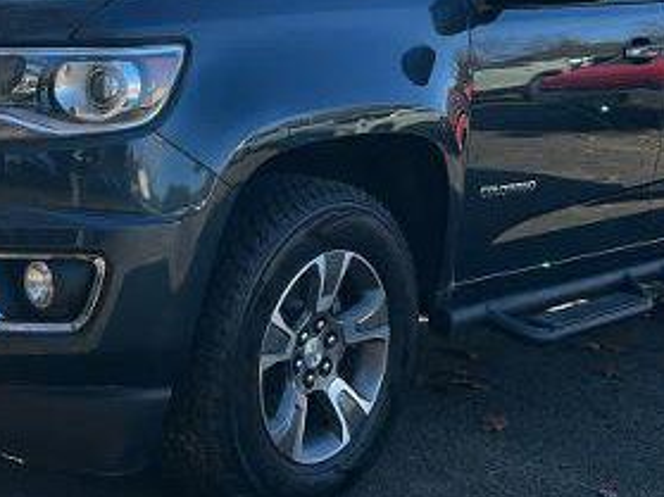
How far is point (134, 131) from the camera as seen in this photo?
103 inches

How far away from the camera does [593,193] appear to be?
4265 mm

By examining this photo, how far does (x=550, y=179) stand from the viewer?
4.00 metres

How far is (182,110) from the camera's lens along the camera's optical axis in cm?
270

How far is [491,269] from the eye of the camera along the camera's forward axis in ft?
12.9

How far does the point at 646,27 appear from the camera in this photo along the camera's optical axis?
4.41 m

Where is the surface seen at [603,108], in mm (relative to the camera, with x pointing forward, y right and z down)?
(4174, 920, -486)

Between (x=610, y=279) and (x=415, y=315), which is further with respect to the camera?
(x=610, y=279)

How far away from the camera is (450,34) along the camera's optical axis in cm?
351

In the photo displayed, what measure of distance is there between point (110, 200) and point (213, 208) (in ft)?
0.92

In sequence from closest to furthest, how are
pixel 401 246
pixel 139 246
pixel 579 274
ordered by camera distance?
1. pixel 139 246
2. pixel 401 246
3. pixel 579 274

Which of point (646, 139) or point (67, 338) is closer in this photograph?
point (67, 338)

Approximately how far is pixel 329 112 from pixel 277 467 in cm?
93

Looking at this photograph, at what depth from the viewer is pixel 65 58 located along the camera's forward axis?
260 cm

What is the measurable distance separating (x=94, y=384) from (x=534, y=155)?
1.78 metres

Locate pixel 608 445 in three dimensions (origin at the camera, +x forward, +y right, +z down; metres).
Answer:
(4.24, 0.92, 0.66)

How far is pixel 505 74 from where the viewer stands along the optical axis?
371 centimetres

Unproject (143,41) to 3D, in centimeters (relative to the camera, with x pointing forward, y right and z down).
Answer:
(267, -43, -48)

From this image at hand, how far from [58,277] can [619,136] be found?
2.38 m

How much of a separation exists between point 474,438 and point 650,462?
1.83 feet

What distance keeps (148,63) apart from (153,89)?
0.06 m

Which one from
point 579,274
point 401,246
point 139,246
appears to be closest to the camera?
point 139,246

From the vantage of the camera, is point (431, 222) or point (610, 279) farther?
point (610, 279)
